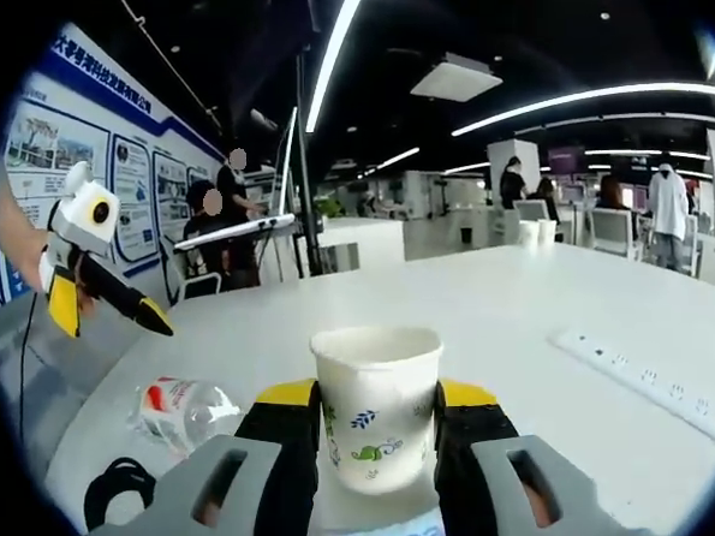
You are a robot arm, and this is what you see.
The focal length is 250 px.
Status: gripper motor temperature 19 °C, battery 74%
Can you tell how far the spot at 286,66 is from the camera in m? 0.44
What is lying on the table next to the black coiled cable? A clear plastic bottle with a red and white label
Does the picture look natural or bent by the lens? It looks bent by a wide-angle lens, with curved lines and dark corners.
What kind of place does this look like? It looks like a large open-plan office or workspace with a big white table in front.
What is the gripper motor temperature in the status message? The gripper motor temperature is 19 °C.
